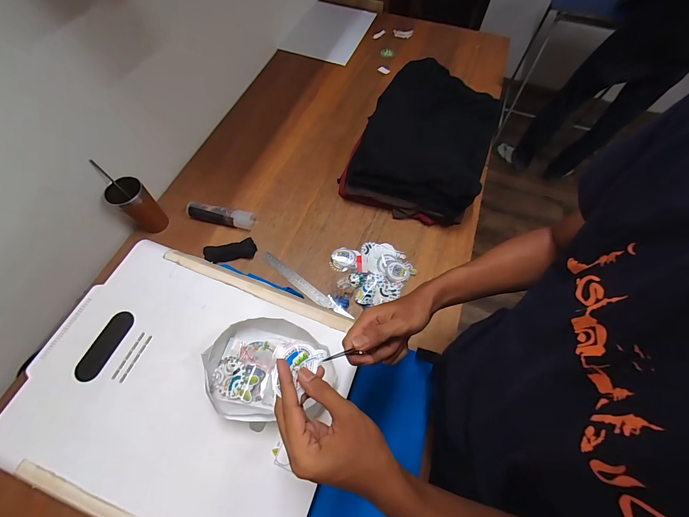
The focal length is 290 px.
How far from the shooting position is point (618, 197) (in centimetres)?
25.9

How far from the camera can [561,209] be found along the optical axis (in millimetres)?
1815

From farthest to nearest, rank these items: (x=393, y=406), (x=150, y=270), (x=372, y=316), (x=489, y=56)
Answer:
(x=489, y=56)
(x=393, y=406)
(x=150, y=270)
(x=372, y=316)

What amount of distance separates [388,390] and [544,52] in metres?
2.084

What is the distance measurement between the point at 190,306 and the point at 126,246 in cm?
39.6

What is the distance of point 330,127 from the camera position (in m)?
1.035

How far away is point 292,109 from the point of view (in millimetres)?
1081

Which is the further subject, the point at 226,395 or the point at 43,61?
the point at 43,61

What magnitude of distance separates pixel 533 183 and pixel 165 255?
215.5cm

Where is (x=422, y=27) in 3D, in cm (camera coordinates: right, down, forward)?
(34.9, -103.0, 131.2)

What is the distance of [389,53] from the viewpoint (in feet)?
4.027

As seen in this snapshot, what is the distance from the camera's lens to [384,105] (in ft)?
3.085

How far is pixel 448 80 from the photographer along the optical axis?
3.133 ft

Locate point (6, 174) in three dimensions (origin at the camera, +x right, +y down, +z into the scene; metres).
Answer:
(-0.670, -0.167, 0.583)

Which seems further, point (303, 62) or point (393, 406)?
point (303, 62)

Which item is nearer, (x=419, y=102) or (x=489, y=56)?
(x=419, y=102)

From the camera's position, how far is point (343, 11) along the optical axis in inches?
53.36

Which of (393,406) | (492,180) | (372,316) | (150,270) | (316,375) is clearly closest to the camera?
(316,375)

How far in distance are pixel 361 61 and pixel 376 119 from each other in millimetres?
416

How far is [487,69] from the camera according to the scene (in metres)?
1.288

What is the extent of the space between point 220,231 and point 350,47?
3.991 ft

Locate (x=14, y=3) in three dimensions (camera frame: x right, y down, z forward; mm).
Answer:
(-651, -503, 580)

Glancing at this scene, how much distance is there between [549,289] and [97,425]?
0.667 meters
